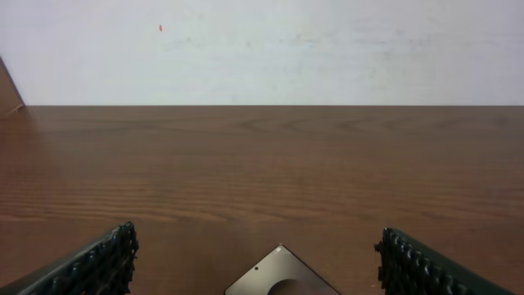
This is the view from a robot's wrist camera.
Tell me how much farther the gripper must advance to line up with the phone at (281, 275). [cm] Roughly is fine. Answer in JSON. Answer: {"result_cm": 10}
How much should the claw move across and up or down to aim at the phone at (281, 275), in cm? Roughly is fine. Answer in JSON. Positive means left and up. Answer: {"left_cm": -2, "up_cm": -15}
